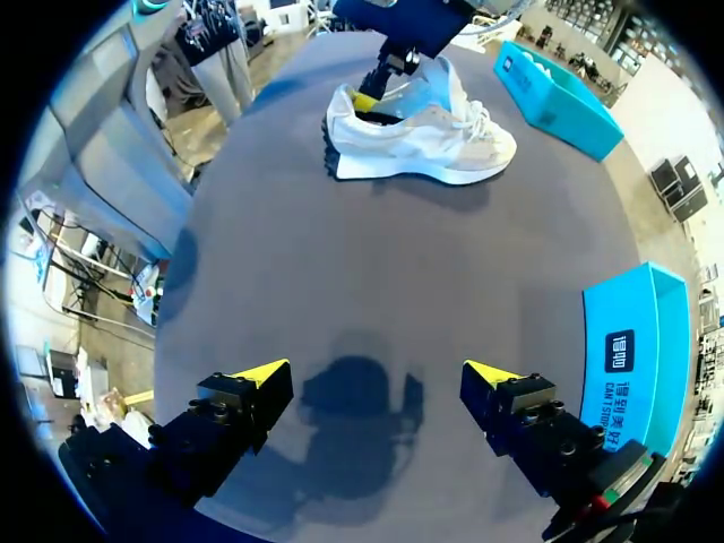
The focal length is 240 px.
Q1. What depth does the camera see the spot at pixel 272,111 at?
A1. 0.355 metres

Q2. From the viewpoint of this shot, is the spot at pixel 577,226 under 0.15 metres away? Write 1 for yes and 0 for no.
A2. 0

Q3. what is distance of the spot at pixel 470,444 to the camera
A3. 0.215 metres

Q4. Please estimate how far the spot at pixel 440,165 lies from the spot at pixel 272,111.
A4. 0.356 metres

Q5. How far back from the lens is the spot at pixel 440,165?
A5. 0.277 metres

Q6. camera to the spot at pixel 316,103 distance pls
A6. 0.363 metres

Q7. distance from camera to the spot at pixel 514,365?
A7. 0.244 metres

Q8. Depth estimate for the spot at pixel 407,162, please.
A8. 0.282 metres

